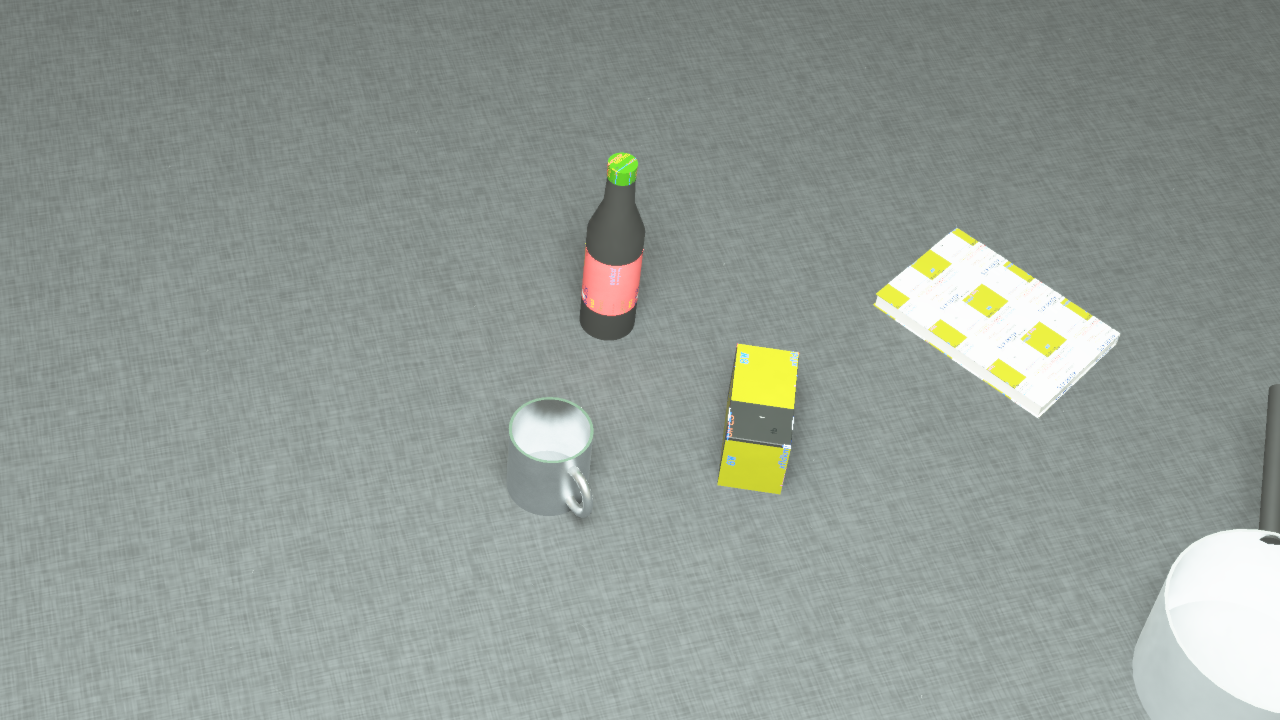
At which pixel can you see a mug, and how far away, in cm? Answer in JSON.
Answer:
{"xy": [550, 440], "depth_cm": 186.3}

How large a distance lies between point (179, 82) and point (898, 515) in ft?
3.29

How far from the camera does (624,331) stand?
198.5cm

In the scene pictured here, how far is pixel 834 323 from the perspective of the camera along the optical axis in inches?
79.92

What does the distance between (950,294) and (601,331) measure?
393 mm

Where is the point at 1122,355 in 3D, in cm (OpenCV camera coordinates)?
(53.0, -0.5, 203.3)

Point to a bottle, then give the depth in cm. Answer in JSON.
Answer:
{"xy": [613, 255], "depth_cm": 188.9}

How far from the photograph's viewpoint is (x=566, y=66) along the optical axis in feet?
7.47

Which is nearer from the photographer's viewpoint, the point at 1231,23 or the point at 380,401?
the point at 380,401

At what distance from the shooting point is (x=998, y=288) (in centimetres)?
206.0

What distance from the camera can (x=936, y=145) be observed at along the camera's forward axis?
2238 millimetres

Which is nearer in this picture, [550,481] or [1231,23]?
[550,481]

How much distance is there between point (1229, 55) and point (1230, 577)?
0.88 m

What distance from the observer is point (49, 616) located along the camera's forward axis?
1.71 metres

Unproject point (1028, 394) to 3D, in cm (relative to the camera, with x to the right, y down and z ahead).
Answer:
(41.1, 3.6, 196.0)

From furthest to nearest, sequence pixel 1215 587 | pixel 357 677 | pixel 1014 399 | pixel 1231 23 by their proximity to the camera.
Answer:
1. pixel 1231 23
2. pixel 1014 399
3. pixel 1215 587
4. pixel 357 677

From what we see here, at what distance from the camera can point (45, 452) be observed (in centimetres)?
182.9

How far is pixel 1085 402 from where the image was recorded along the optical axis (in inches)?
78.09

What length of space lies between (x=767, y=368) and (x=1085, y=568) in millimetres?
372
